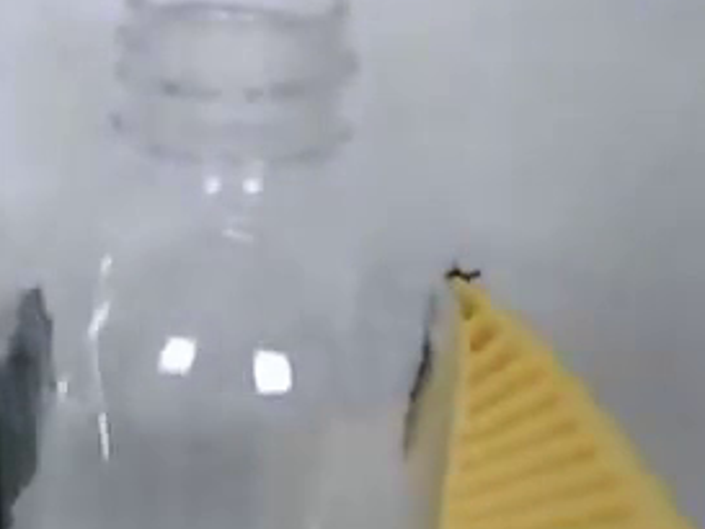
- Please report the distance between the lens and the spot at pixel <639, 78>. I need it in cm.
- 14.3 centimeters
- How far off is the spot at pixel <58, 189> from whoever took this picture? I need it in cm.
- 13.9 centimeters
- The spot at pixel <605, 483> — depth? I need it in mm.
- 104 millimeters
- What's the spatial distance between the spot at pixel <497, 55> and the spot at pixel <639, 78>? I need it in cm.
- 1.7 centimeters
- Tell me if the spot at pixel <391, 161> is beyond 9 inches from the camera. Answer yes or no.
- no
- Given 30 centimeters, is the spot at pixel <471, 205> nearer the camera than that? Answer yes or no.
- yes
